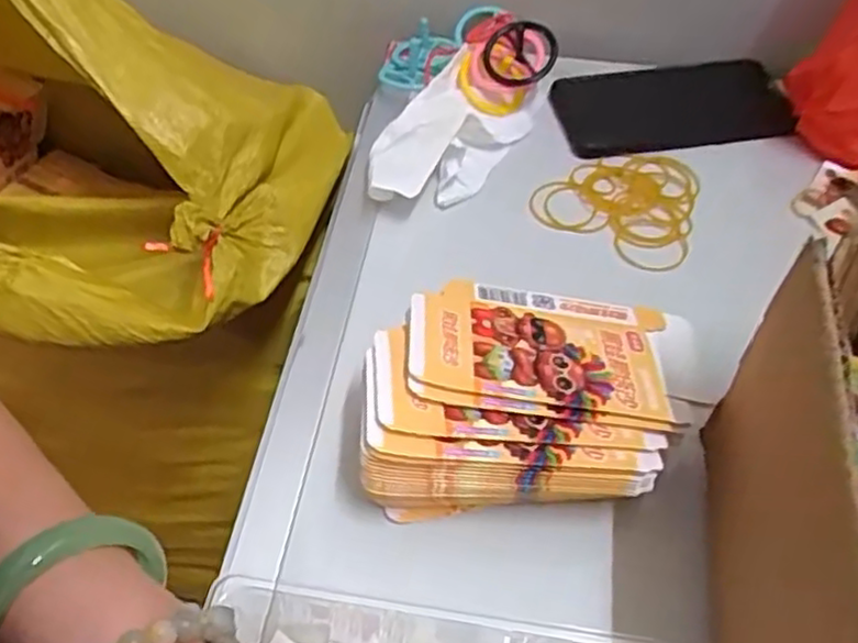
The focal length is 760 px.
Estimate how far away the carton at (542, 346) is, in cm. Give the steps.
Edge pixels: (407, 333), (664, 373)
True size ≈ 12.4 cm
Apparent size = √((664 − 407)² + (373 − 333)²) = 260 px
Depth = focal length × true size / apparent size = 760 × 12.4 / 260 = 36.2 cm
